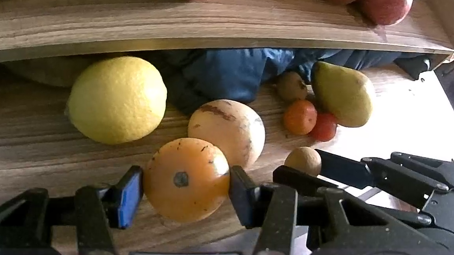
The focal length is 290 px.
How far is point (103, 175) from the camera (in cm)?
18.5
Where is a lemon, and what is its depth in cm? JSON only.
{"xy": [116, 103], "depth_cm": 16.2}
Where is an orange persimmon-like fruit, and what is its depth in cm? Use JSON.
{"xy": [186, 176], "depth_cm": 13.4}
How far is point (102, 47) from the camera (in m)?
0.160
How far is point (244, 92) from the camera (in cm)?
21.6
